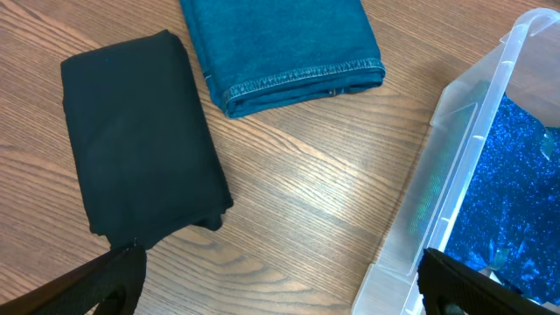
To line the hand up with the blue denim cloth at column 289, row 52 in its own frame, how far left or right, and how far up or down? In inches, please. In the gripper's own frame, pointing the fingers straight at the blue denim cloth at column 289, row 52 calls for a shift of 0.4 in right and 1.5 in up.
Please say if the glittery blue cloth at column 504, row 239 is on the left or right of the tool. Right, as far as I can tell.
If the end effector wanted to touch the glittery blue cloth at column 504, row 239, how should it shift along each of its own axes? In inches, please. It's 11.3 in right, 7.1 in down and 8.2 in forward in the gripper's frame.
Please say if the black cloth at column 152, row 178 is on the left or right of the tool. Left, as far as I can tell.
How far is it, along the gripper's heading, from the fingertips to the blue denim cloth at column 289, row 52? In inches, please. Approximately 10.8 in.
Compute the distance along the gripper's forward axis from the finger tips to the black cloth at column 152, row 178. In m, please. It's 0.193 m.
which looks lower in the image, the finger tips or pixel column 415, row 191 In the image, the finger tips appear lower than pixel column 415, row 191.
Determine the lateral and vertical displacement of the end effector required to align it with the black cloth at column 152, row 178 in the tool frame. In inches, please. The sideways and vertical offset from the gripper's axis to the black cloth at column 152, row 178 is 5.4 in left and 3.2 in down.
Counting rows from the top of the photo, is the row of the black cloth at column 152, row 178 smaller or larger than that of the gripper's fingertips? The row number is smaller for the black cloth at column 152, row 178.
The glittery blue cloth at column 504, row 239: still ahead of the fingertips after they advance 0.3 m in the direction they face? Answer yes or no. no
